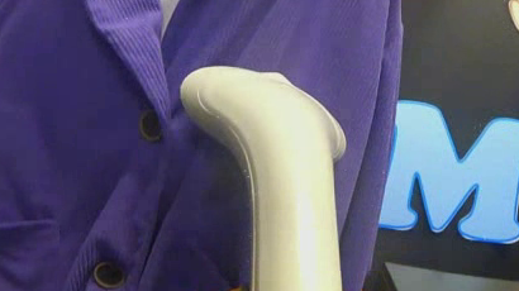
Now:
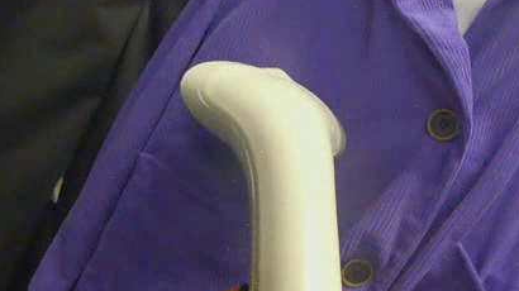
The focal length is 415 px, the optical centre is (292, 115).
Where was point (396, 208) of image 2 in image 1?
[122, 212]
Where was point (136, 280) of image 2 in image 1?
out of view
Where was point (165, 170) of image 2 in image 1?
out of view
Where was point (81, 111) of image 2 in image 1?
out of view
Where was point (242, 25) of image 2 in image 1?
out of view
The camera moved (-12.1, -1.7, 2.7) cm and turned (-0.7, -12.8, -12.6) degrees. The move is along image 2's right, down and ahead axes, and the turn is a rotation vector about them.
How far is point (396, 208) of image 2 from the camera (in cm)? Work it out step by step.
Match in image 1: (122, 212)
Lens distortion: too large to triangulate
Depth by eye ≈ 22.6 cm
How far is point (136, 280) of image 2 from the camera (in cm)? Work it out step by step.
Match in image 1: out of view, so can't triangulate
Depth by eye ≈ 24.6 cm
